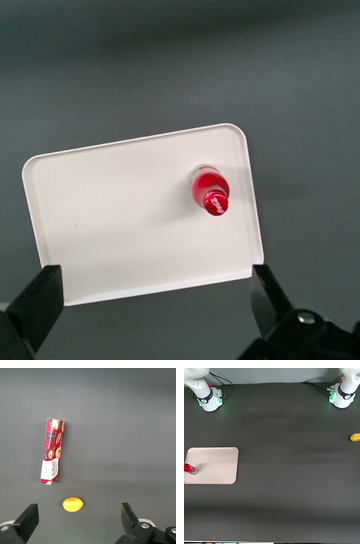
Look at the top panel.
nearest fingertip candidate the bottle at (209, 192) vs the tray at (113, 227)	bottle
